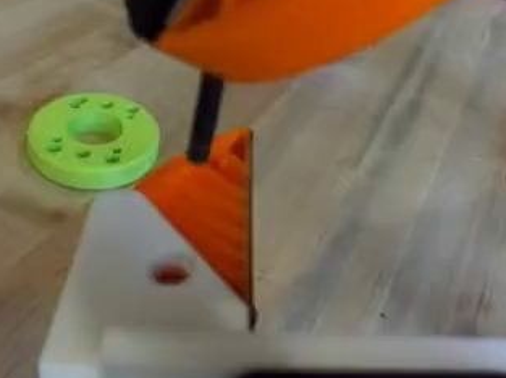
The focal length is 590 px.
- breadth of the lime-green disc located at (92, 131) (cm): 8.6
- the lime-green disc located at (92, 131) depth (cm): 42.3
